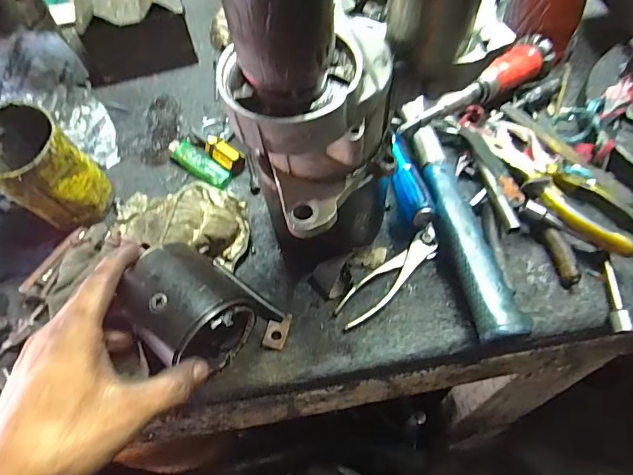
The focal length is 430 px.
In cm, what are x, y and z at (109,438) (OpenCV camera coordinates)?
(-12.0, 11.6, 24.9)

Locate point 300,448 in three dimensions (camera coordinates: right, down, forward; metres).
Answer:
(-0.029, 0.373, 0.762)

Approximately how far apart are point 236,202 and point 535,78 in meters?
0.361

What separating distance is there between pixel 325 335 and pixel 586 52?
0.482m

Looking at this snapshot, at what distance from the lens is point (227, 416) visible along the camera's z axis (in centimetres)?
38.5

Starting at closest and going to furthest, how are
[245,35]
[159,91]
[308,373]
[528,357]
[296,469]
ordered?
[245,35] < [308,373] < [528,357] < [159,91] < [296,469]

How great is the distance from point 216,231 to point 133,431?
0.185 meters

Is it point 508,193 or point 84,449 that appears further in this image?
point 508,193

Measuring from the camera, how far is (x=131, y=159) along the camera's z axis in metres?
0.489

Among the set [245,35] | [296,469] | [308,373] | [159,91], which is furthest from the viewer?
[296,469]

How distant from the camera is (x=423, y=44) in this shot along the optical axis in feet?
0.877

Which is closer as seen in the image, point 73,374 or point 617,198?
point 73,374

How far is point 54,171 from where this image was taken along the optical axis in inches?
14.68

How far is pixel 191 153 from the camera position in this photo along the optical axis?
467mm

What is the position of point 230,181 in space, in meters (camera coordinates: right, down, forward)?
(-0.091, -0.060, 0.458)

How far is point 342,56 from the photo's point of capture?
25.5cm

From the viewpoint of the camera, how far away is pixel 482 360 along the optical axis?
1.268ft

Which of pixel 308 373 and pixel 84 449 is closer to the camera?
pixel 84 449

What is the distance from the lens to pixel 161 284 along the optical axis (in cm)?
32.4

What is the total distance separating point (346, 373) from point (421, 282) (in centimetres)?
10.7

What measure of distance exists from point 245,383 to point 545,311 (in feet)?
0.851

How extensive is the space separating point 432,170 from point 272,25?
26.3 cm

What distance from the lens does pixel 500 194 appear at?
39.5cm
